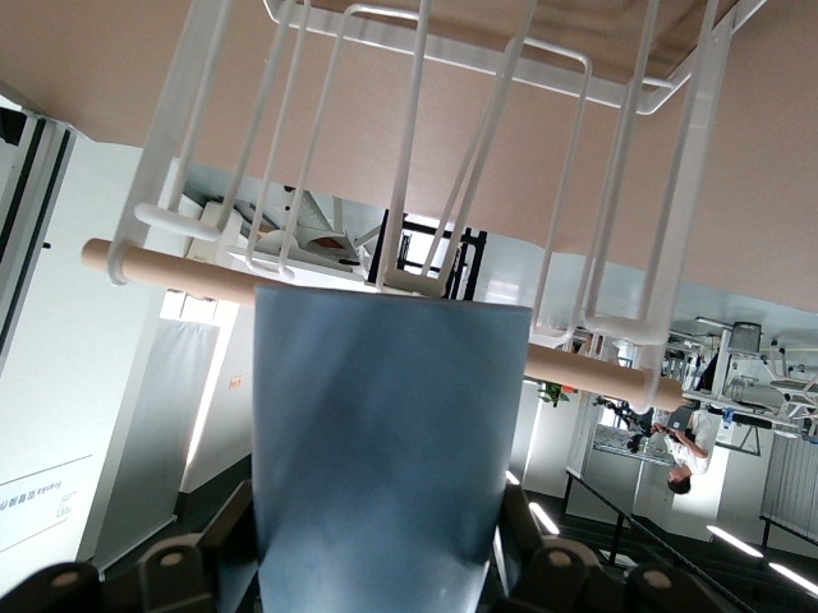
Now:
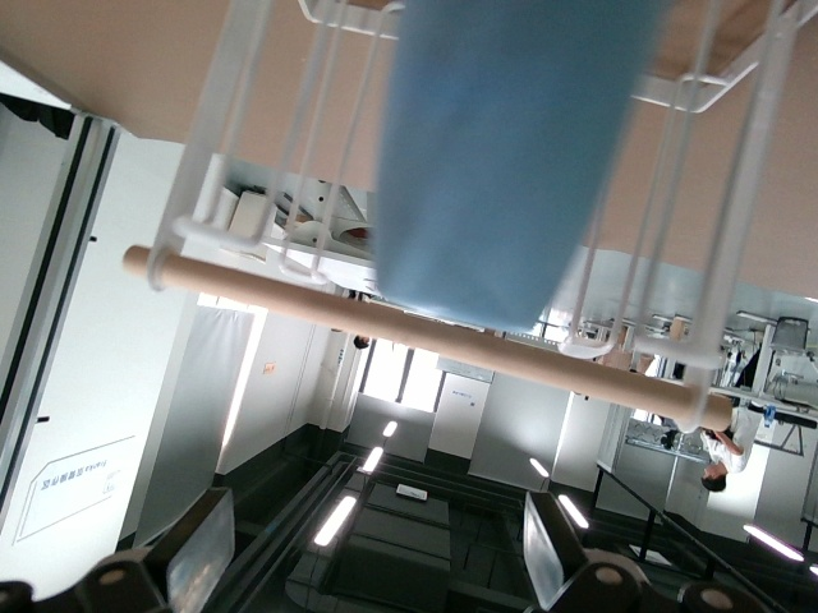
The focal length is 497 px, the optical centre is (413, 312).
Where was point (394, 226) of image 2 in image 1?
moved
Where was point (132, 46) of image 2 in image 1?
[89, 44]
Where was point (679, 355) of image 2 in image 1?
[628, 334]
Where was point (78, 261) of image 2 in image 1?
[30, 267]
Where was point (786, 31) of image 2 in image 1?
[723, 36]
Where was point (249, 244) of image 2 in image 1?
[213, 233]
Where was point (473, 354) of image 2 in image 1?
hidden
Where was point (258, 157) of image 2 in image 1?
[222, 162]
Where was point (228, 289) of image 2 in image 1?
[188, 280]
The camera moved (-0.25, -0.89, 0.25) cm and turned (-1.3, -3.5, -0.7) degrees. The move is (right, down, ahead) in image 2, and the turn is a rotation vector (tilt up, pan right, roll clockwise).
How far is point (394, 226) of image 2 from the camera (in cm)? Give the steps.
In image 1: it moved, so can't triangulate
Depth ≈ 17.1 cm
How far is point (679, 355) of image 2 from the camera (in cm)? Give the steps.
In image 1: (628, 334)
Lens distortion: small
With the camera's turn undone = (628, 334) rotated by (1.3, 3.5, 0.7) degrees = (665, 326)
Disparity in y = 326 - 355 = -29 px
Pixels from centre = 326 - 312 = 14 px
Depth = (focal length × move down - pixels from centre × move ahead) / disparity = (497 × (-0.89) - 14 × 0.25) / (-29) = (-442.33 - 3.5) / (-29) = -445.83 / (-29) = 15.4 cm
